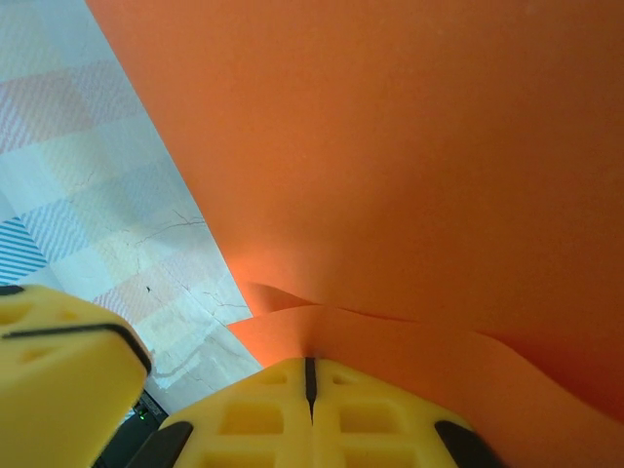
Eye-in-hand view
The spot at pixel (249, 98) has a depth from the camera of 6.3 cm.
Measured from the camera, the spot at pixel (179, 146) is 8.8 cm away.
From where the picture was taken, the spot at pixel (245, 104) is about 6.4 cm away.
